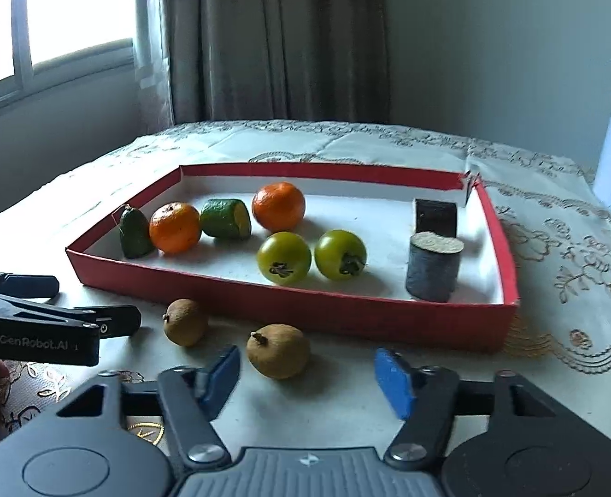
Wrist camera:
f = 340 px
(1) What's the depth to the longan seen at (x=279, y=350)? Measure in m.
Solution: 0.156 m
(2) Would the spot at pixel (x=522, y=203) be farther from the viewpoint than the spot at pixel (x=165, y=296)? Return a boolean.
Solution: true
(3) What's the 3D distance the spot at pixel (x=420, y=104) to the longan seen at (x=279, y=350)? Measure in m.
Solution: 1.248 m
